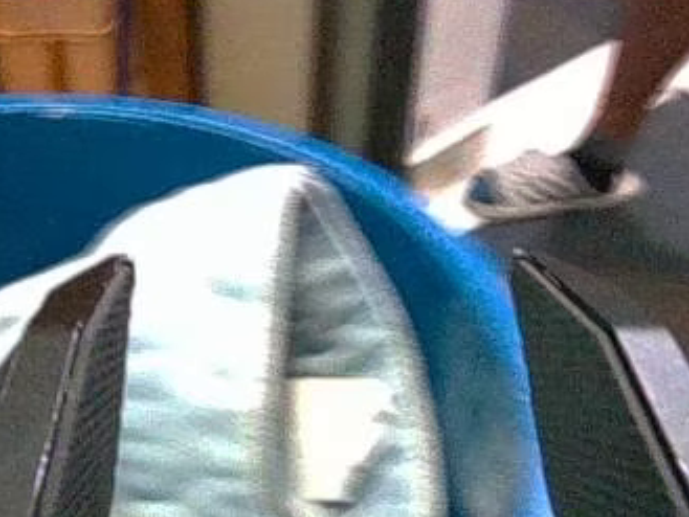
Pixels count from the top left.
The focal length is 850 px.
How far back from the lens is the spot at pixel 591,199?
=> 131.0 cm from the camera.
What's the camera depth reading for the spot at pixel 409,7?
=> That's 107.1 cm.
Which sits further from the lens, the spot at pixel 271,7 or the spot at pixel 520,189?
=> The more distant is the spot at pixel 520,189.
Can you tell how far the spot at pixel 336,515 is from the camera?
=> Depth: 26.3 cm.
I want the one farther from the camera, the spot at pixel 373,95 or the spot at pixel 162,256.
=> The spot at pixel 373,95 is the farther one.
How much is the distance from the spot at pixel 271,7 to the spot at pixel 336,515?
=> Around 91.9 cm, point to point.
